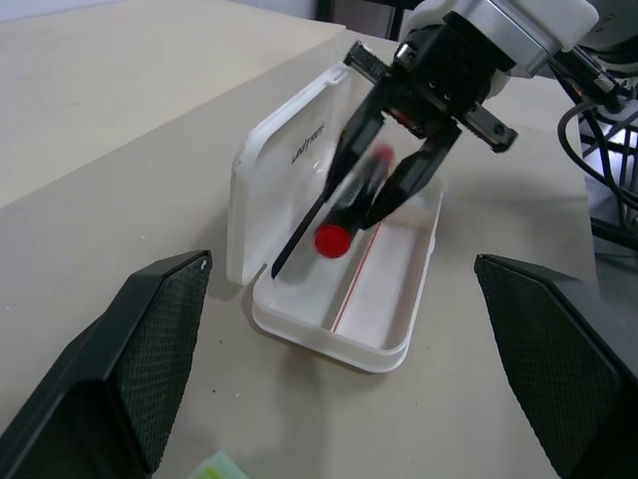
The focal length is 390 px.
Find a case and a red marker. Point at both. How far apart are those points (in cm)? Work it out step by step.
Case: pixel (349, 308), depth ≈ 22.4 cm
Red marker: pixel (335, 234), depth ≈ 20.3 cm
Gap across the image ≈ 4.3 cm
Depth gap = 22.4 - 20.3 = 2.1 cm
Straight-line distance = √(gap across the image² + depth gap²) = √(4.3² + 2.1²) = 4.8 cm
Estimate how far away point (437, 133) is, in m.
0.209
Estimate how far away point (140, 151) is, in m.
0.334
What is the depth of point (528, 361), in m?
0.077
